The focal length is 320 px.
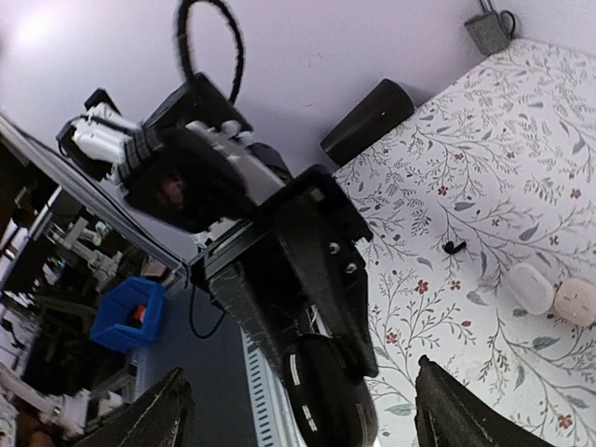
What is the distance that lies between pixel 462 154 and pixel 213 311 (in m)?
0.561

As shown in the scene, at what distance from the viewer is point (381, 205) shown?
525 mm

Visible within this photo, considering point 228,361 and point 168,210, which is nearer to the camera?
point 168,210

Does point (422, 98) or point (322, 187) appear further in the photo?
point (422, 98)

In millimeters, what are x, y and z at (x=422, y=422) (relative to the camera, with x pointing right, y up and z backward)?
(41, -67, -86)

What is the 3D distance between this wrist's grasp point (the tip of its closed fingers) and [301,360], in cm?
2.0

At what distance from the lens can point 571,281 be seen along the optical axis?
24.4 cm

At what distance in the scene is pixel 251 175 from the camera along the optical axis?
0.162 meters

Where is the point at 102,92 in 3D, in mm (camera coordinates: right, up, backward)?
(-298, 196, -393)

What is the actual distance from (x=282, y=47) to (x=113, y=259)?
1.131 m

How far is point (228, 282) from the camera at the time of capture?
15.4cm

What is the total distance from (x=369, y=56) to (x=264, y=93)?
241 mm

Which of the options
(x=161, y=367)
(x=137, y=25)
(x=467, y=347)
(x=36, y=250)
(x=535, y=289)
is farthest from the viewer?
(x=36, y=250)

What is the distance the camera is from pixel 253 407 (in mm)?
420

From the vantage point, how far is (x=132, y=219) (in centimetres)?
68.9

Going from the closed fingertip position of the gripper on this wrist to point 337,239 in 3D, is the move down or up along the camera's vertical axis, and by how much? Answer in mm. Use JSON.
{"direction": "up", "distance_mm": 43}

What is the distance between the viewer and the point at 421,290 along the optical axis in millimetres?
385

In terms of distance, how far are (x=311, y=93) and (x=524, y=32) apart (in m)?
0.539

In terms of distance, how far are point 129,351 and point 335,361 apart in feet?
2.804

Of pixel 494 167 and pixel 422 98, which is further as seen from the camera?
pixel 422 98

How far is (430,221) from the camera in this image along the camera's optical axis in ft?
1.446

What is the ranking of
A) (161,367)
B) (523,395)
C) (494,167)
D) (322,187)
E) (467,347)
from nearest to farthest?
1. (322,187)
2. (523,395)
3. (467,347)
4. (494,167)
5. (161,367)

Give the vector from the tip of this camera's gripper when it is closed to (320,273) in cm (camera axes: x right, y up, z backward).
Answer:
(0.8, 3.0, -4.2)

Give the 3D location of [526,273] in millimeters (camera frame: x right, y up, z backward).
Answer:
(249, -57, -283)

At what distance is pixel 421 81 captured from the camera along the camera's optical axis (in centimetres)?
66.6

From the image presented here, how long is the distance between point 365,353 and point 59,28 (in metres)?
0.743

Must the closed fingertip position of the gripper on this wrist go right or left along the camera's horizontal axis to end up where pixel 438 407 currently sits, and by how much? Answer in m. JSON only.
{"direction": "right", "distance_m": 0.040}
